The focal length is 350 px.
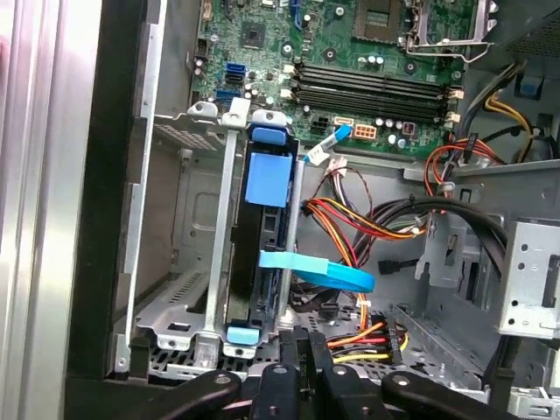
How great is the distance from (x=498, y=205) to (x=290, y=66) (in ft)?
0.664

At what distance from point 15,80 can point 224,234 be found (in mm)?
300

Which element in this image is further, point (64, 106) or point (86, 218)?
point (64, 106)

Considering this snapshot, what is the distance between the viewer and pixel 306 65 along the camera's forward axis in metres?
0.314

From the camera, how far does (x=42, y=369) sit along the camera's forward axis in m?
0.349

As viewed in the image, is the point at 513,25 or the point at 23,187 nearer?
the point at 513,25

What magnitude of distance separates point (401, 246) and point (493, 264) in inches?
4.91

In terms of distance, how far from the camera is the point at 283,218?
18.9cm

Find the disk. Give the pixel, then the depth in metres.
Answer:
(262, 254), 0.173 metres

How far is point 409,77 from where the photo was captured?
0.324 meters

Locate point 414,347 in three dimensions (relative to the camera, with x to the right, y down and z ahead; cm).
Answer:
(10.0, 9.9, 25.6)

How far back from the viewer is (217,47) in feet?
1.041

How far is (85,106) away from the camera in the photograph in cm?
33.3

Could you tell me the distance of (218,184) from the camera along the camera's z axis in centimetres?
33.9

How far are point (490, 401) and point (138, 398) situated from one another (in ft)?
0.601

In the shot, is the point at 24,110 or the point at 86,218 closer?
the point at 86,218

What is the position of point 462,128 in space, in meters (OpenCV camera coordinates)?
(0.170, -0.081, 0.320)

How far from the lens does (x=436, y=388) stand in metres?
0.102
